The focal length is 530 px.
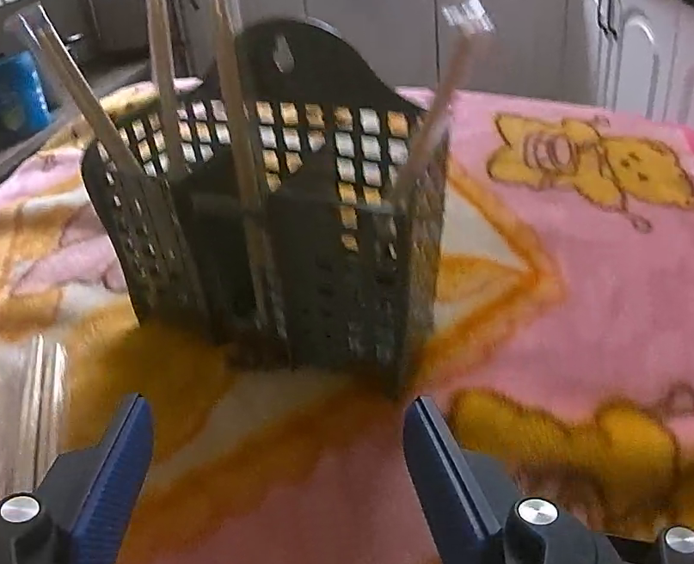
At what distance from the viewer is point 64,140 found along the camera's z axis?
22.29 inches

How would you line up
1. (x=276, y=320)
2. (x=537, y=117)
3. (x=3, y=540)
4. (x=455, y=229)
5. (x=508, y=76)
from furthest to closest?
1. (x=508, y=76)
2. (x=537, y=117)
3. (x=455, y=229)
4. (x=276, y=320)
5. (x=3, y=540)

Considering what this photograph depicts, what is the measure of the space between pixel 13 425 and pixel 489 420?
0.254 metres

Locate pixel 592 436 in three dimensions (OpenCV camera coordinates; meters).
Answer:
(0.117, 0.071, 0.222)

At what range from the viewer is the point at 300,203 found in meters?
0.211

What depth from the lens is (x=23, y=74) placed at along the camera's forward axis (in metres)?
0.944

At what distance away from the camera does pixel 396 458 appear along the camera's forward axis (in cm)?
23.1

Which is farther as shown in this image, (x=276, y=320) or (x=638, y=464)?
(x=276, y=320)

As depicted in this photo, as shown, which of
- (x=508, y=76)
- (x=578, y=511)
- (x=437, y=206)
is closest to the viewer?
(x=578, y=511)

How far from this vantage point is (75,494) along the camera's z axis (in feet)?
0.252

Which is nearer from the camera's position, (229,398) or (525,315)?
(229,398)

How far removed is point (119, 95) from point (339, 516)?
0.642 meters

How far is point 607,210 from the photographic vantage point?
37.9 cm

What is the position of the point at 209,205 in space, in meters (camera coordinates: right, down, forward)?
(-0.062, -0.035, 0.232)

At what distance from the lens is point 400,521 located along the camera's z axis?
0.207m

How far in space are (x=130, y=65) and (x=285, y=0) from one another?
0.529 m

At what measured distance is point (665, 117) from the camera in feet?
2.449

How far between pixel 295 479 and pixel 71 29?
187.2 cm

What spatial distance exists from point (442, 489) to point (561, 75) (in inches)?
66.45

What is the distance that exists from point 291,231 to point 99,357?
0.495 feet

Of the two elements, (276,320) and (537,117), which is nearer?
(276,320)

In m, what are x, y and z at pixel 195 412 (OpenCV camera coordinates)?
(-0.076, 0.066, 0.254)

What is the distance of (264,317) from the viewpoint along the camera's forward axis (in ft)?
0.877
